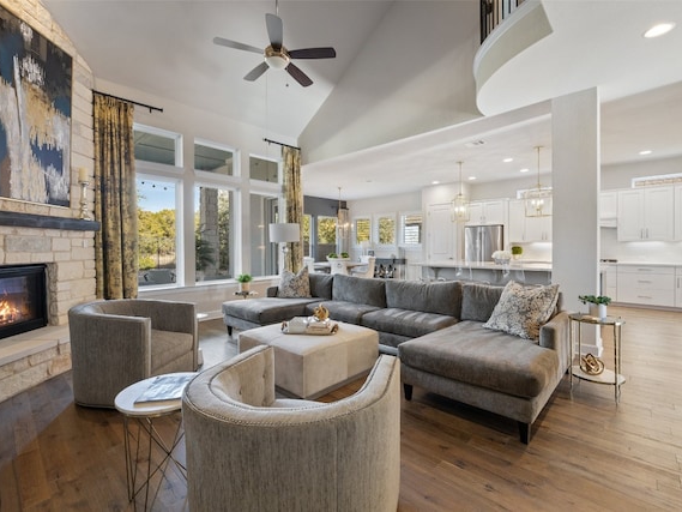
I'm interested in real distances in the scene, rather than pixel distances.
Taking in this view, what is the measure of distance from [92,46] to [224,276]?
3.77m

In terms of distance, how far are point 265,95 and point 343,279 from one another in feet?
11.7

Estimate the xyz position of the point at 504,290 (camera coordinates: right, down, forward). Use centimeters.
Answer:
(154, 33, 318)

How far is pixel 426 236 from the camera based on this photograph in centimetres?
931

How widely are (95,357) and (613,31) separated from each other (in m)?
4.64

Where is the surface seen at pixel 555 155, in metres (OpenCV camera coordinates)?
(2.43, -1.14, 3.82)

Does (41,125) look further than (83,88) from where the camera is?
No

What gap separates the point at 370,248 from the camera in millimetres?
11393

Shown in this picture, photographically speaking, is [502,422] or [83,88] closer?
[502,422]

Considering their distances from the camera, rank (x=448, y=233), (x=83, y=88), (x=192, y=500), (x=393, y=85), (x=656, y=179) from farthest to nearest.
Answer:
(x=448, y=233), (x=656, y=179), (x=393, y=85), (x=83, y=88), (x=192, y=500)

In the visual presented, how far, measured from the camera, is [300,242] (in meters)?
6.96

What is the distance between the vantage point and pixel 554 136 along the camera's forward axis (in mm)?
3822

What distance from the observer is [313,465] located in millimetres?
1000

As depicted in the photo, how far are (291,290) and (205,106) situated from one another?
345 centimetres

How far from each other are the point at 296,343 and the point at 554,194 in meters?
3.30

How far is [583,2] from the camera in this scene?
2352mm

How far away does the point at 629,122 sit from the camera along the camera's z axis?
15.1 feet

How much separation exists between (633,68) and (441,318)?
2.95 m

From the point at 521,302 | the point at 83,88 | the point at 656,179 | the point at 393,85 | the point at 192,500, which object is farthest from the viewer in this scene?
the point at 656,179

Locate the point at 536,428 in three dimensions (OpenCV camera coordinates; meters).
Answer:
(1.33, 1.17, 2.29)

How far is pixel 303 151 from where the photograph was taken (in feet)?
22.9

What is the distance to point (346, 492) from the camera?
1.05 metres
